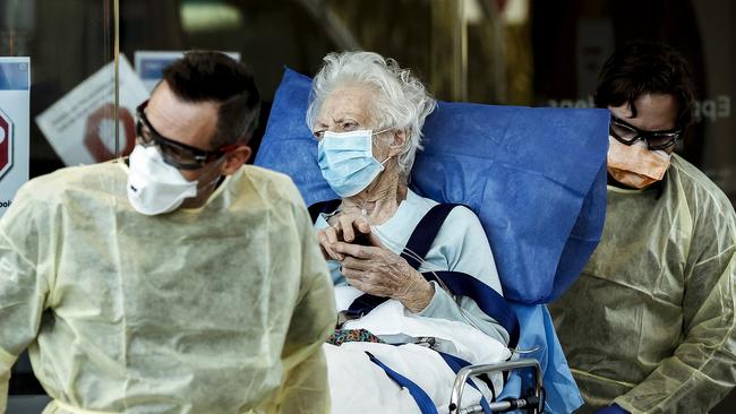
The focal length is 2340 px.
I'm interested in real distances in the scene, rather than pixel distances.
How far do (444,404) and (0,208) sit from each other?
133 cm

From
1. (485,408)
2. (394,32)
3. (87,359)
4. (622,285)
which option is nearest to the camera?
(87,359)

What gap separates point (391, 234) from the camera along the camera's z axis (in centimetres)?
699

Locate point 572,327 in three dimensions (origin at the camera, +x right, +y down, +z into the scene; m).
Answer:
(0.67, 0.39, 7.64)

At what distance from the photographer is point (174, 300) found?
462cm

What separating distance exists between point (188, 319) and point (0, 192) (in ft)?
6.27

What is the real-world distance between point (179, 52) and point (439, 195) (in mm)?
2860

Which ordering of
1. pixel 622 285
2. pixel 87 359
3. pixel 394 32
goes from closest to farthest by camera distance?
pixel 87 359
pixel 622 285
pixel 394 32

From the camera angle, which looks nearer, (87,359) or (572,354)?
(87,359)

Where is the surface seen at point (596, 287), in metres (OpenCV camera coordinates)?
(0.74, 0.26, 7.54)

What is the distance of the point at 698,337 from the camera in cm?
729

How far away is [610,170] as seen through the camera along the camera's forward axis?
24.3ft

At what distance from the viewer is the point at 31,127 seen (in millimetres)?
6634

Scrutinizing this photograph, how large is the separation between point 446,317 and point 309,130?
3.99ft

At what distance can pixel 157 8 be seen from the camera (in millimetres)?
10021

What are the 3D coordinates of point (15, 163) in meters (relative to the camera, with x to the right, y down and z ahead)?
(-0.98, -0.12, 6.52)

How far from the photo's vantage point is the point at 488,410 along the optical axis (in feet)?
20.5

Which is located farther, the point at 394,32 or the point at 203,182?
the point at 394,32

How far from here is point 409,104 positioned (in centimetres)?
725

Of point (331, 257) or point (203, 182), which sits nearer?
point (203, 182)

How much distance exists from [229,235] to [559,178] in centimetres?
241

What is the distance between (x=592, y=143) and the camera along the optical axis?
6988 mm

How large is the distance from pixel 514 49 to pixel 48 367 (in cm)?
624
